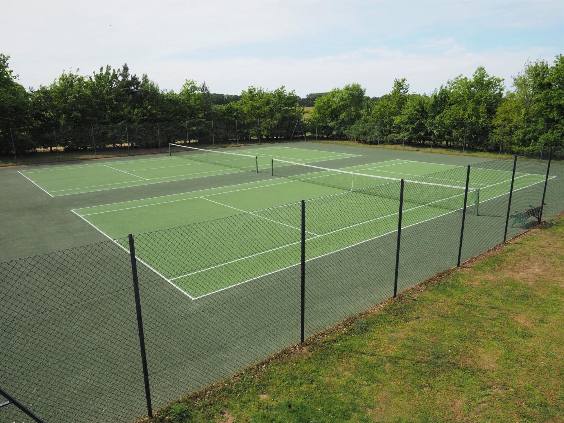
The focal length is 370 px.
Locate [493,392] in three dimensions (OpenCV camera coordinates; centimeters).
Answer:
(317, 273, 558)

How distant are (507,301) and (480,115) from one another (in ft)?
112

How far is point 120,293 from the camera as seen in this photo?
913 cm

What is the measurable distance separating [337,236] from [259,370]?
7.35 metres

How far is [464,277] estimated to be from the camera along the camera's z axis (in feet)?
31.1

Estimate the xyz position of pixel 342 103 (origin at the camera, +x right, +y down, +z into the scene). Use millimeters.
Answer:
(8365, -14847, 51094)

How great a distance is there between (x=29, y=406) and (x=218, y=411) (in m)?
2.89

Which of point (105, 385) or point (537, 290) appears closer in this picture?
point (105, 385)

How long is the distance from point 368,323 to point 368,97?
207ft

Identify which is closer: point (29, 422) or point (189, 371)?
point (29, 422)

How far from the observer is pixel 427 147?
138 ft

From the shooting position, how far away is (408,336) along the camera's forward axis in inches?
274

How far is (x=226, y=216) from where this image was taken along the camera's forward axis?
1557cm

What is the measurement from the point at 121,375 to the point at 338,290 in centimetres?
503

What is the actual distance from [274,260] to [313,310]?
309 centimetres

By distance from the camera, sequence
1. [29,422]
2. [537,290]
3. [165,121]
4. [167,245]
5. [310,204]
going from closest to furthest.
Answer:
[29,422] < [537,290] < [167,245] < [310,204] < [165,121]

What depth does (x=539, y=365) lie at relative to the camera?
6.16m

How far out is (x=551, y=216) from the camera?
586 inches

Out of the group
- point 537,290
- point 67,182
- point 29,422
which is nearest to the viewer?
point 29,422

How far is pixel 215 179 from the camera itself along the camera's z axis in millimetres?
23422

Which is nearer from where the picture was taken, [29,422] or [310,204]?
[29,422]

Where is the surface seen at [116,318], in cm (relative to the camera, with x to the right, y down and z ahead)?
(-358, 231, 801)

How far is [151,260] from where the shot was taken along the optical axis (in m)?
11.1
